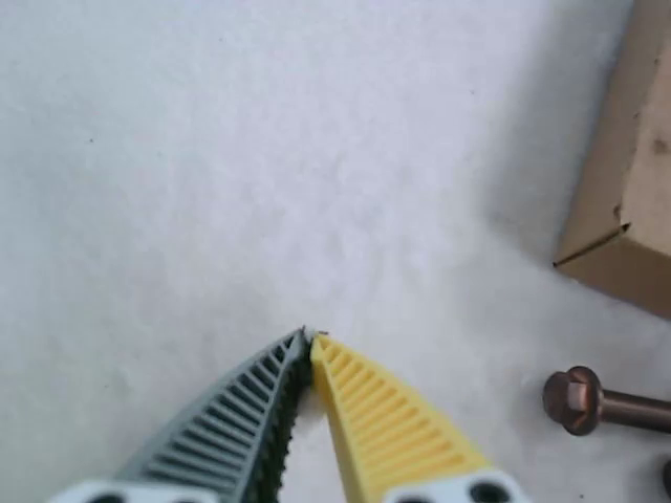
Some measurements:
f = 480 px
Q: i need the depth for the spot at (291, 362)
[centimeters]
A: roughly 11.8cm
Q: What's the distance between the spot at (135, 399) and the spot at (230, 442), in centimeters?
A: roughly 6.1cm
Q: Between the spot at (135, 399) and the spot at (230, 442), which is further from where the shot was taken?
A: the spot at (135, 399)
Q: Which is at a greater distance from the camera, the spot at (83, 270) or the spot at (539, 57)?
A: the spot at (539, 57)
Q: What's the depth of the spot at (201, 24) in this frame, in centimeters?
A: roughly 16.9cm
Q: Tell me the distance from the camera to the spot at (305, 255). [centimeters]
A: roughly 15.3cm
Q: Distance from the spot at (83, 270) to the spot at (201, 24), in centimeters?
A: roughly 9.4cm
